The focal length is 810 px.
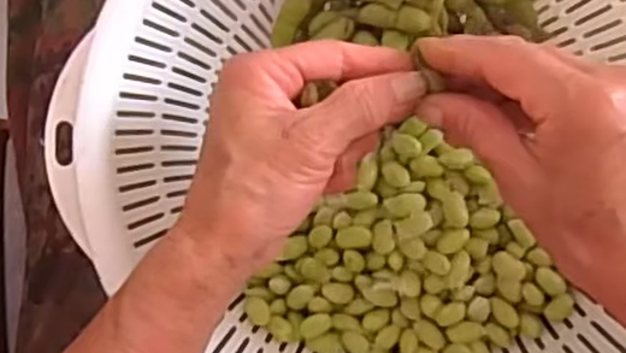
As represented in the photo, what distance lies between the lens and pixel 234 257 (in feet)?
1.010

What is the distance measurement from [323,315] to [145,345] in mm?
116

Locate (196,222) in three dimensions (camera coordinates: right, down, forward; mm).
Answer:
(-44, 17, 304)

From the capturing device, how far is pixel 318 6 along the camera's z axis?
0.407 m

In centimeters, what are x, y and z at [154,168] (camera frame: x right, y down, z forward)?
(-7.7, -0.4, 39.0)

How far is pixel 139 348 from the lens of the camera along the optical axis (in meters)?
0.305

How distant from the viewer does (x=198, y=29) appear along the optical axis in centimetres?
39.6

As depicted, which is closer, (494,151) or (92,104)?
(494,151)

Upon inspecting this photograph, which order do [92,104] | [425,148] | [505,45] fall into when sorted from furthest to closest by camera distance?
[425,148] → [92,104] → [505,45]

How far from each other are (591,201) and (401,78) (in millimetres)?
86

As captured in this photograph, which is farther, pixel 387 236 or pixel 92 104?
pixel 387 236

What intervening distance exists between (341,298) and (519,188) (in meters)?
0.126

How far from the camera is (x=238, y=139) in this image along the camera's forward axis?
0.304 m

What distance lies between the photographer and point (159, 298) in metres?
0.303

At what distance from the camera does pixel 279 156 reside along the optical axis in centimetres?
30.4

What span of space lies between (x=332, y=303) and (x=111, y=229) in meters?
0.116

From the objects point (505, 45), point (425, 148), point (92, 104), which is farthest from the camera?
point (425, 148)

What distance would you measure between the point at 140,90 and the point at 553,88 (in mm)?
186

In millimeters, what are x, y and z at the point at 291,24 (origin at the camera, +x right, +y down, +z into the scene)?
(-11, -77, 409)

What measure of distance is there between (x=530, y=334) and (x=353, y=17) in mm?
171

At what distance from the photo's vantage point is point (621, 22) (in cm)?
37.4

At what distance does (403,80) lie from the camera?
1.076ft

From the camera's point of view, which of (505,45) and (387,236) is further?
(387,236)
